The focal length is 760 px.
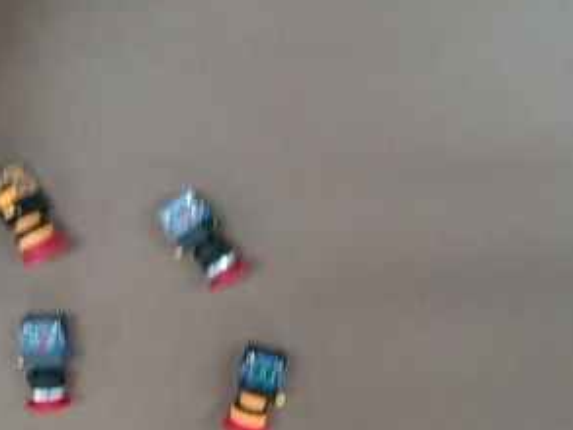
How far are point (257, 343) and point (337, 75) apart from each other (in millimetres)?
229

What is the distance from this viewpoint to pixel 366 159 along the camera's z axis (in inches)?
24.42

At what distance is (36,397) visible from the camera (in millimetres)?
598

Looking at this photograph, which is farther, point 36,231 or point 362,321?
point 362,321

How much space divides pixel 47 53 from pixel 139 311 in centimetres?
21.8

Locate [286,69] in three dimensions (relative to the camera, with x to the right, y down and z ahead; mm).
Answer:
(-1, -113, 604)

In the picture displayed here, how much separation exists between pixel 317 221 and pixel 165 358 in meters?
0.172

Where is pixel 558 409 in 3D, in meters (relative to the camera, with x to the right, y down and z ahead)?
(0.239, 0.172, 0.667)

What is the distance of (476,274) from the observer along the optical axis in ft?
2.107

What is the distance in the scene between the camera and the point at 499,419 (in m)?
0.664

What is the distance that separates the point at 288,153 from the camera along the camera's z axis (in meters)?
0.614

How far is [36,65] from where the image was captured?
58.8 cm

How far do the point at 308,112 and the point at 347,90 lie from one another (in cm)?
3.5

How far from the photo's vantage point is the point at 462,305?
646 millimetres

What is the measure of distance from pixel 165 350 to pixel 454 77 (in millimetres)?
324

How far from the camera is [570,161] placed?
24.97 inches

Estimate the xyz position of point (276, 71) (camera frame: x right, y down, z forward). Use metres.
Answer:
(-0.008, -0.112, 0.604)

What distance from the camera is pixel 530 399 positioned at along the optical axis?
0.664 meters

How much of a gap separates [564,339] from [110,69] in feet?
1.446

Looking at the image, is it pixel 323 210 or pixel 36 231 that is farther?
pixel 323 210
